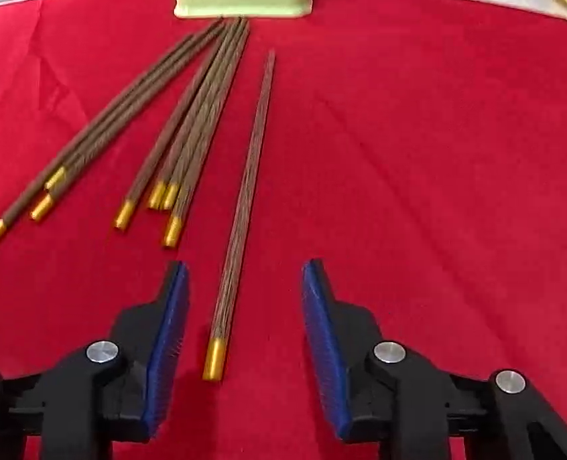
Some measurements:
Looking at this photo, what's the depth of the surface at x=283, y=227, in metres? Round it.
roughly 0.20m
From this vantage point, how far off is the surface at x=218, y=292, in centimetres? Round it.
roughly 17cm
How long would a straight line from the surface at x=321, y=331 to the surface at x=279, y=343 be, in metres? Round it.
roughly 0.07m
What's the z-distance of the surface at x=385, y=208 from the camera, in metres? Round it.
roughly 0.20m
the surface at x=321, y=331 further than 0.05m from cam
yes
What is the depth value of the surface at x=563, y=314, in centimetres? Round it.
roughly 16cm
